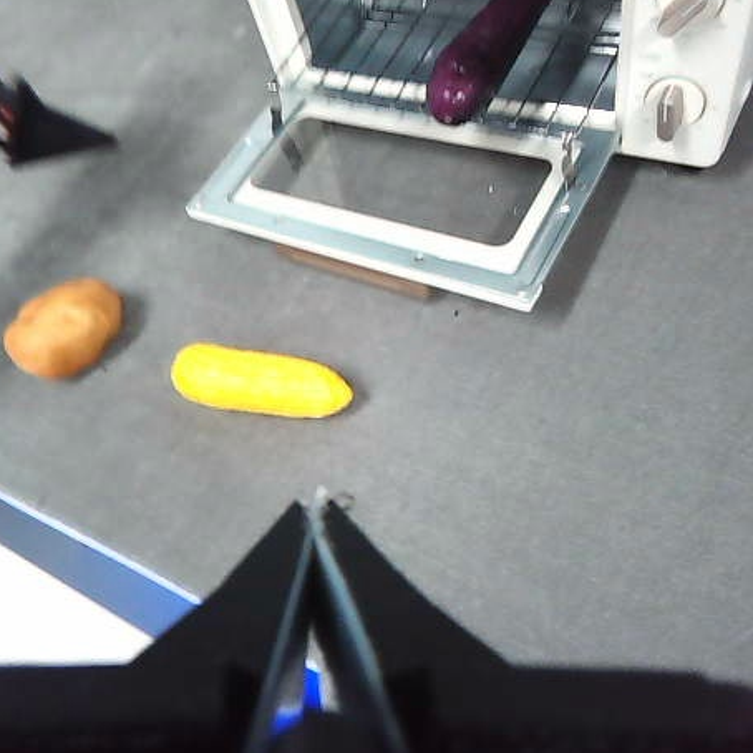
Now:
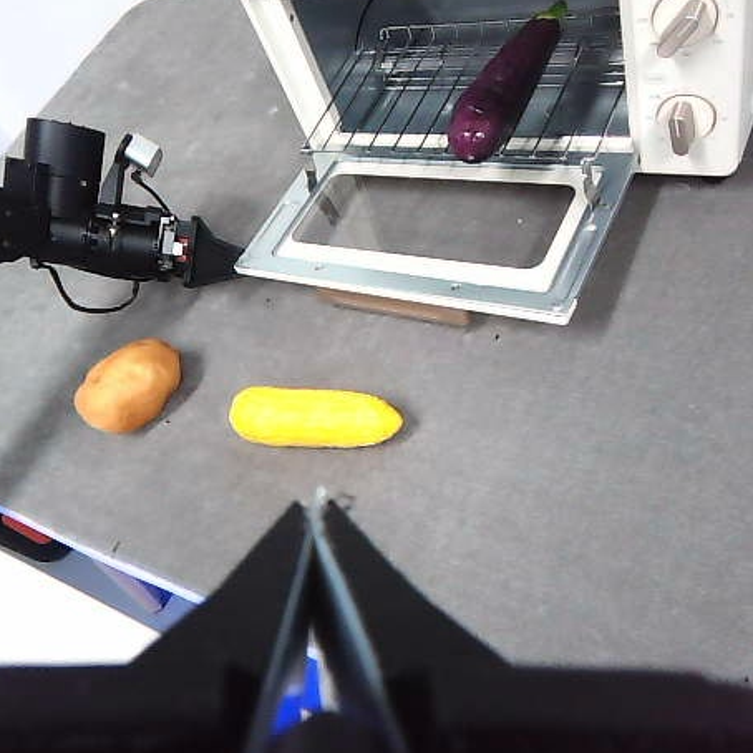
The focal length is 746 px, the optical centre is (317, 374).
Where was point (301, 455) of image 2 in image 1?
[244, 419]
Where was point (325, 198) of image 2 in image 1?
[289, 140]
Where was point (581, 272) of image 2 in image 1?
[550, 256]
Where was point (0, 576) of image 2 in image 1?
out of view
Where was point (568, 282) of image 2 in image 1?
[535, 266]
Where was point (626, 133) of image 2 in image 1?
[611, 108]
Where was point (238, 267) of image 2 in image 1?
[190, 210]
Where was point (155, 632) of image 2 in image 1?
[79, 593]
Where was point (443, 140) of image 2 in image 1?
[421, 92]
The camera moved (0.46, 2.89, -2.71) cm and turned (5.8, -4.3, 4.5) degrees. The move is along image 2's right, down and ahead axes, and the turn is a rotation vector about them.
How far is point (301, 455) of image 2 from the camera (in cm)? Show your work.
Same point in image 1: (244, 419)
Lens distortion: small
With the camera's turn undone = (244, 419) rotated by (-5.8, 4.3, -4.5) degrees = (306, 499)
Shift in y = 499 − 455 = 44 px
Pixels from centre = 499 − 374 = 125 px
Depth = (focal length × move down − pixels from centre × move ahead) / shift = (746 × 2.89 − 125 × (-2.71)) / 44 = (2155.94 − (-338.75)) / 44 = 2494.69 / 44 = 56.7 cm
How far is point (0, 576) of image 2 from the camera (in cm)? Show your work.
Same point in image 1: out of view, so can't triangulate
Estimated depth ≈ 60.0 cm
